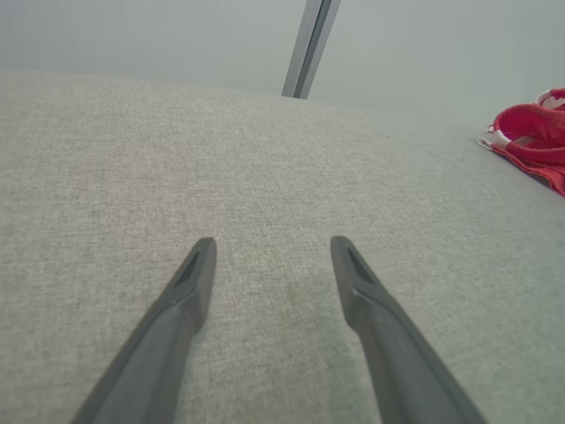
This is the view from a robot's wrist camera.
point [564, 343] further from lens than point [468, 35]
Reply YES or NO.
NO
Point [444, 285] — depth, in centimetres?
13.9
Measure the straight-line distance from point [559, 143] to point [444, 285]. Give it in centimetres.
27.5
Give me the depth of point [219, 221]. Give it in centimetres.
13.0
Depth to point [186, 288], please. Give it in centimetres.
7.6
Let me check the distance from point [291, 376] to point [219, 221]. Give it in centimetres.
6.8
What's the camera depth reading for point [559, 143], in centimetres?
28.9
